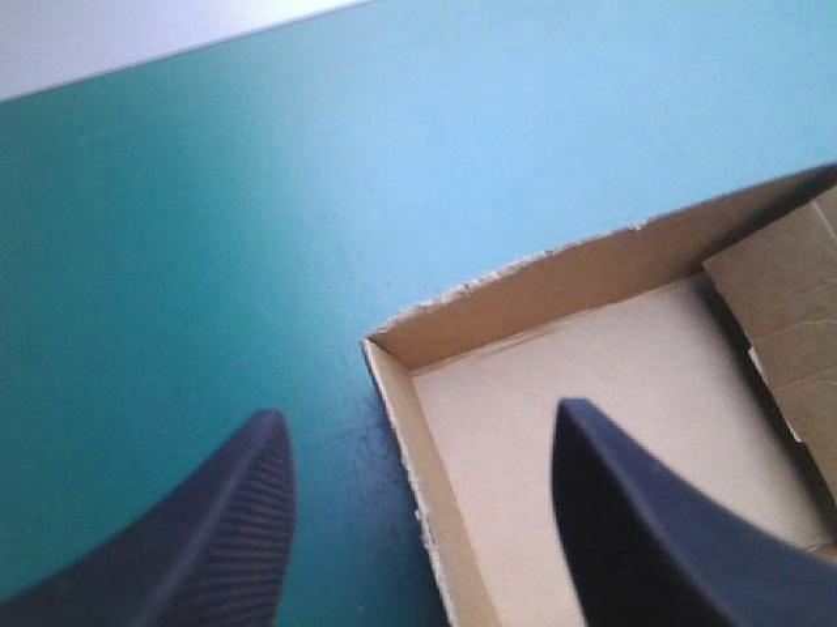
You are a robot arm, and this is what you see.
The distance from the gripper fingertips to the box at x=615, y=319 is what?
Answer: 33.7 cm
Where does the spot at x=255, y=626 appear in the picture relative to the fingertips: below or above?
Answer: below
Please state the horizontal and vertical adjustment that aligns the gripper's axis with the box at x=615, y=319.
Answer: right: 13.5 cm / down: 10.4 cm
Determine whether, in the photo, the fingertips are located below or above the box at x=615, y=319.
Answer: below
